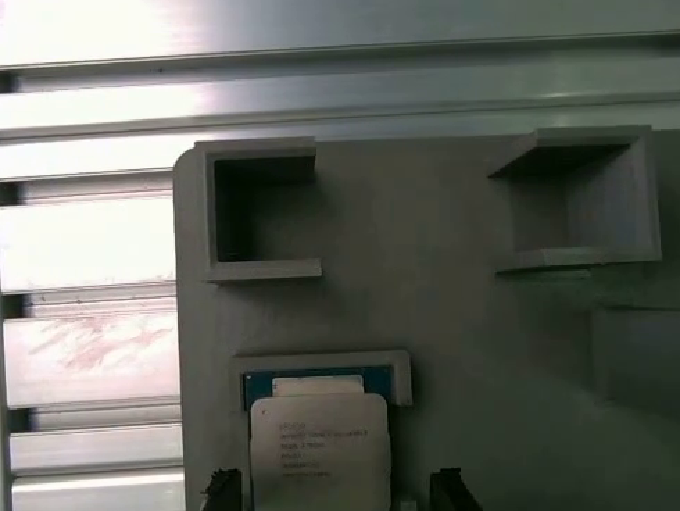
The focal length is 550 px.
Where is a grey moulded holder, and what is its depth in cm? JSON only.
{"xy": [580, 183], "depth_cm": 17.7}
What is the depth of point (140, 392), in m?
0.191
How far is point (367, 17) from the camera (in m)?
0.196
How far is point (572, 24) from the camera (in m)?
0.198
